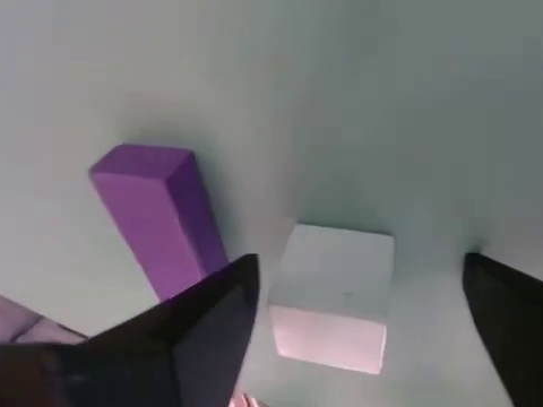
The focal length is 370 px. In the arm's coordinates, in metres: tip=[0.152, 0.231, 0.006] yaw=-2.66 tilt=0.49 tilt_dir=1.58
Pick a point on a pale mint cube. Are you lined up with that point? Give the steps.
Pale mint cube: pixel (335, 296)
Where the gripper would land: (360, 267)
Error right in the picture ≈ -0.004 m
Error up in the picture ≈ 0.012 m, ignoring height (the point only appears below the landing spot because of the viewpoint)
Picture right, in the arm's axes = (cos(yaw), sin(yaw)) = (cos(-2.66), sin(-2.66)) = (-0.886, -0.463)
Picture up, in the arm's axes = (-sin(yaw), cos(yaw)) = (0.463, -0.886)
Move = error right * picture right + error up * picture up = -0.004 * (-0.886, -0.463) + 0.012 * (0.463, -0.886) = (0.009, -0.009) m
New position = tip + move = (0.152, 0.231) + (0.009, -0.009) = (0.161, 0.222) m
Distance to move = sqrt(0.009^2 + (-0.009)^2) = 0.013 m
Lined up (within 0.02 m)? 0.013 < 0.02, so yes
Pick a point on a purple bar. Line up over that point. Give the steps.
Purple bar: pixel (161, 221)
Where the gripper would land: (360, 267)
Error right in the picture ≈ -0.056 m
Error up in the picture ≈ 0.014 m
Picture right, in the arm's axes = (cos(yaw), sin(yaw)) = (cos(-2.66), sin(-2.66)) = (-0.886, -0.463)
Picture up, in the arm's axes = (-sin(yaw), cos(yaw)) = (0.463, -0.886)
Move = error right * picture right + error up * picture up = -0.056 * (-0.886, -0.463) + 0.014 * (0.463, -0.886) = (0.056, 0.014) m
New position = tip + move = (0.152, 0.231) + (0.056, 0.014) = (0.208, 0.245) m
Distance to move = sqrt(0.056^2 + 0.014^2) = 0.058 m
Already lined up (within 0.02 m)? 0.058 >= 0.02, so no
